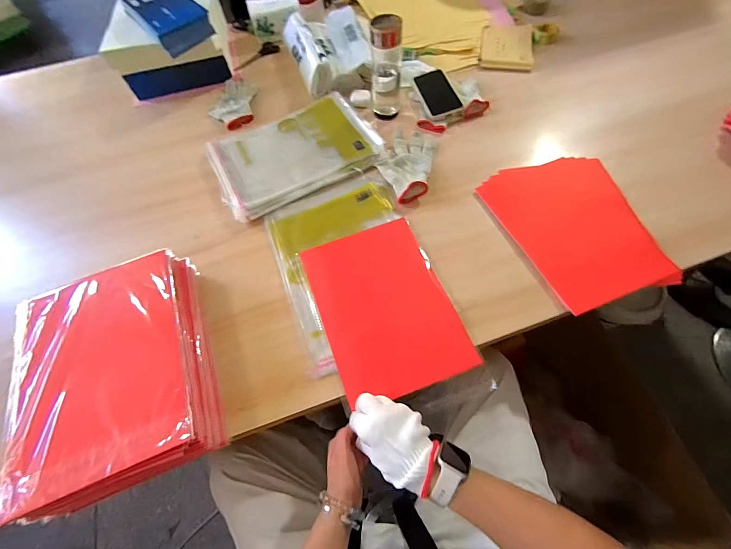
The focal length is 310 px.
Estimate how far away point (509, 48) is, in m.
0.850
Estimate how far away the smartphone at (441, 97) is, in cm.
76.3
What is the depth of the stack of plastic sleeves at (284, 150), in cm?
70.1
